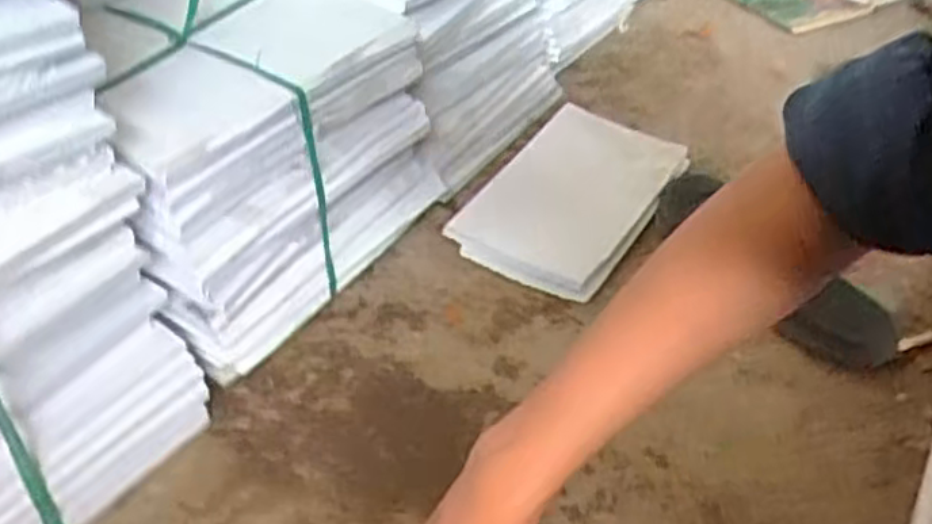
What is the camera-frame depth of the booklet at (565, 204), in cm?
93.8
